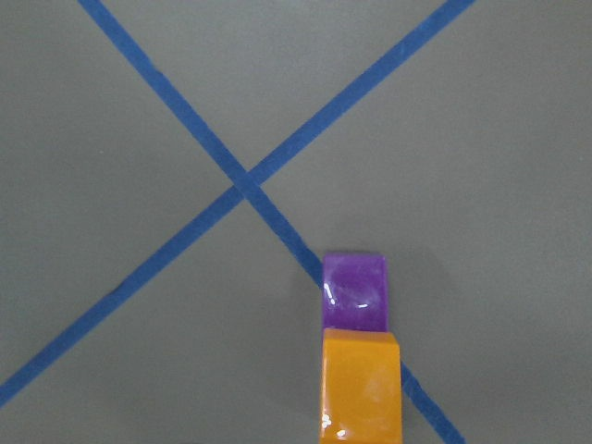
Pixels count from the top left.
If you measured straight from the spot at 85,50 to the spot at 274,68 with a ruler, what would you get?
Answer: About 0.108 metres.
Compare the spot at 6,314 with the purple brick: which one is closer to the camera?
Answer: The purple brick.
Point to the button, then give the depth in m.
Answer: I don't see a button.
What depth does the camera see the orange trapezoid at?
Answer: About 0.167 metres.
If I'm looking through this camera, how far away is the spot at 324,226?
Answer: About 0.231 metres.
